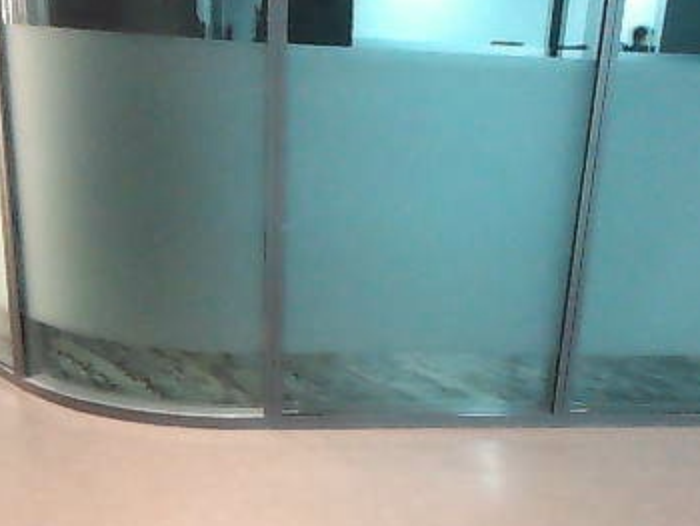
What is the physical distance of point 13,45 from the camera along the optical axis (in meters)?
2.746

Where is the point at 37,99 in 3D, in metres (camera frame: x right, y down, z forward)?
(-0.919, -0.477, 2.747)

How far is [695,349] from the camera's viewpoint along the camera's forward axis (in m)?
2.935

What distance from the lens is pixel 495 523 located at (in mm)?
2268

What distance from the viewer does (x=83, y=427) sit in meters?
2.695

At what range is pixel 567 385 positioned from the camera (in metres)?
2.918

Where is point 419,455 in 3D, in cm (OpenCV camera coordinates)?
(20.3, 56.5, 263.1)

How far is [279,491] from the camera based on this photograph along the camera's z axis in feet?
7.761

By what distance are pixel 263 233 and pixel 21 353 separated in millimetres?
949

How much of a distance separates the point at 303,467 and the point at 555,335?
93.1 cm

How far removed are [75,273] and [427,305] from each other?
1094 millimetres

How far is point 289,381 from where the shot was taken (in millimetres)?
2831

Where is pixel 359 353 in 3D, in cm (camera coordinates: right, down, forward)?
(2.8, 28.2, 282.4)

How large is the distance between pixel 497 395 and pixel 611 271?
0.530 meters

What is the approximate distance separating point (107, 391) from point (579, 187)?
160.5 cm

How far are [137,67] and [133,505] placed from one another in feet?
3.944

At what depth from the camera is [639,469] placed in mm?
2611

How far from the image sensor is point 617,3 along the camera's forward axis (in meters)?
2.638
